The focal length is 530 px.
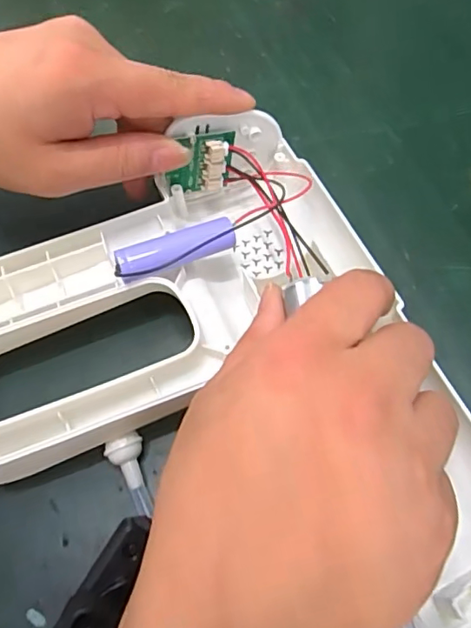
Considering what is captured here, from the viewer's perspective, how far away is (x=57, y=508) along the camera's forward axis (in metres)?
0.221

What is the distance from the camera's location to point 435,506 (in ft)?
0.465

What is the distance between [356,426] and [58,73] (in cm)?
15.2

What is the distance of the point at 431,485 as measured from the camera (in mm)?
143

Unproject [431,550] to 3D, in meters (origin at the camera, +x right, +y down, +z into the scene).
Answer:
(0.050, 0.059, 0.140)

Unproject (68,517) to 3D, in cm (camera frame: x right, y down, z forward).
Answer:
(-6.4, 7.7, 21.9)

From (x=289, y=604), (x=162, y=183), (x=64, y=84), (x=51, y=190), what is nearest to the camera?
(x=289, y=604)

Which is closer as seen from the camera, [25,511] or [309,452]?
[309,452]

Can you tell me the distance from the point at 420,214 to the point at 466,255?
3.0 centimetres

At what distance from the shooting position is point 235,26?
32.0 cm

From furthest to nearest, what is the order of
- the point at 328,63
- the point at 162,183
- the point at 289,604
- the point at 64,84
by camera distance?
1. the point at 328,63
2. the point at 162,183
3. the point at 64,84
4. the point at 289,604

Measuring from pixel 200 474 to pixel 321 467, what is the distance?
3.3 cm

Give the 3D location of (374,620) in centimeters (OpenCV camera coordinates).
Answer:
(3.4, 7.4, 13.9)

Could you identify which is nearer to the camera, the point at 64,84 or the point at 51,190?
the point at 64,84

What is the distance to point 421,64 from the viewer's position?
293mm

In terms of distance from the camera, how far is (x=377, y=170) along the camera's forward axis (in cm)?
26.8

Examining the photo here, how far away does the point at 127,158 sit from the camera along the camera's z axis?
0.208m

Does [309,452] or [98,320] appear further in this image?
[98,320]

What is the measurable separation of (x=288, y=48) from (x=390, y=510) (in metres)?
0.270

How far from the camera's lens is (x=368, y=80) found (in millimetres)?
293

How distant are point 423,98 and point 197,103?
0.150 meters

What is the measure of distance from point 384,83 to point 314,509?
0.245 meters

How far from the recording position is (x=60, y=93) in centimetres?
18.2
